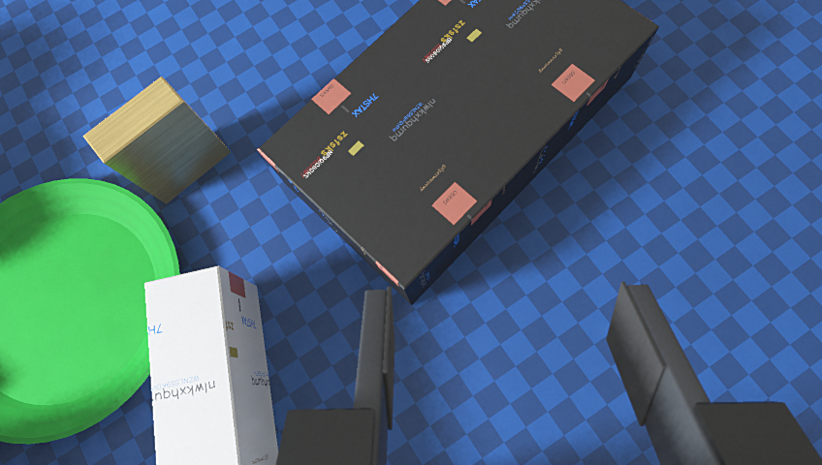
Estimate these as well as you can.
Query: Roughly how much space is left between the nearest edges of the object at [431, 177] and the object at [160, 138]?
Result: about 39 mm
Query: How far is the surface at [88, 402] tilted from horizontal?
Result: about 30°
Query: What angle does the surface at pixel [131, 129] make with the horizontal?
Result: about 0°
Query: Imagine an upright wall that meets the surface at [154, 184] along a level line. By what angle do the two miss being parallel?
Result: about 0°
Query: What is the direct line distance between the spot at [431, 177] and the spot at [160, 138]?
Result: about 135 mm
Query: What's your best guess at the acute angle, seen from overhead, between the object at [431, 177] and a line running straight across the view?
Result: about 46°
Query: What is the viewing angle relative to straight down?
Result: about 17°
